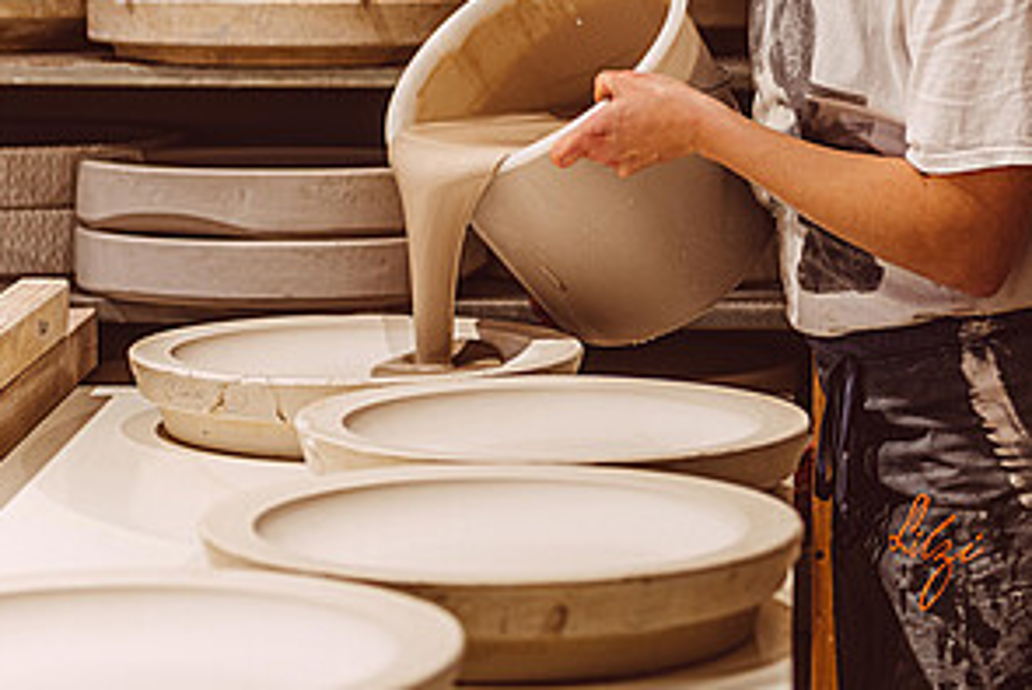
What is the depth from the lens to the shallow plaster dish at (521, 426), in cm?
182.4
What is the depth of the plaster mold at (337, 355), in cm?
207.6
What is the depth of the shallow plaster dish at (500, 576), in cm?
146.9
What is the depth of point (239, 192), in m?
2.990
